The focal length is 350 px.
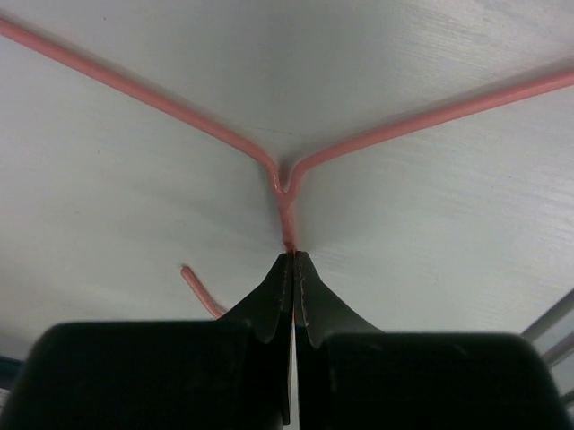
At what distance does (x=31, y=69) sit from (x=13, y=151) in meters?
0.042

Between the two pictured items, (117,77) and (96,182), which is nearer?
(117,77)

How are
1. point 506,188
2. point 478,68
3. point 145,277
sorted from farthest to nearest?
point 145,277 → point 506,188 → point 478,68

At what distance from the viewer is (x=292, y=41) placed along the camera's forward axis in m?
0.102

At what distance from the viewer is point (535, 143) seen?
0.109 m

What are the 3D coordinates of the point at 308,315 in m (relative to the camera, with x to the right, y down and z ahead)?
(0.004, 0.023, 0.080)

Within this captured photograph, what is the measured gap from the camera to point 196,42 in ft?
0.348

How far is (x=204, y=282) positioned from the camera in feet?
0.579

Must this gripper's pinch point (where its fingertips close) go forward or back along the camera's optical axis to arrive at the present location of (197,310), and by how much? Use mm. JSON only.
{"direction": "forward", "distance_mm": 44}

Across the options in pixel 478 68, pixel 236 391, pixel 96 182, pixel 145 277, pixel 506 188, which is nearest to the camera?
pixel 236 391

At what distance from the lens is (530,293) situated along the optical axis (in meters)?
0.147

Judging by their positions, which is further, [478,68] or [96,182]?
[96,182]

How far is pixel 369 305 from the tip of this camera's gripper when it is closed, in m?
0.048

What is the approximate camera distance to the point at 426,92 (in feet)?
0.343

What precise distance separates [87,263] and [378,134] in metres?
0.160

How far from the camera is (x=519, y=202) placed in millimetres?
122

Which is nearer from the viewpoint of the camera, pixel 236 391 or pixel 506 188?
pixel 236 391

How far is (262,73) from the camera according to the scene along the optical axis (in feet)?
0.357

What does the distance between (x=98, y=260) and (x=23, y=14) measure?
112 mm

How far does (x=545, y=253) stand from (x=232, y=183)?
0.124m

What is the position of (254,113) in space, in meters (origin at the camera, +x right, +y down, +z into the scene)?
(-0.013, -0.034, 0.117)

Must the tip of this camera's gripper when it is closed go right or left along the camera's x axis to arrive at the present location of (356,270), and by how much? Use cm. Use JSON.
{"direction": "right", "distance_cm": 2.8}

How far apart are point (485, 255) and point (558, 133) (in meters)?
0.053

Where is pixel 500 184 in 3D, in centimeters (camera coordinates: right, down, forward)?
(7.2, -1.1, 11.9)

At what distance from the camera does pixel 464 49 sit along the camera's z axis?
96 millimetres

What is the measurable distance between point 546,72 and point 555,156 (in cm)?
2.8

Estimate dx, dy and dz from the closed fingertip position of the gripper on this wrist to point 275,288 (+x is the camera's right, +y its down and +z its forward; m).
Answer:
(-0.006, 0.002, -0.048)
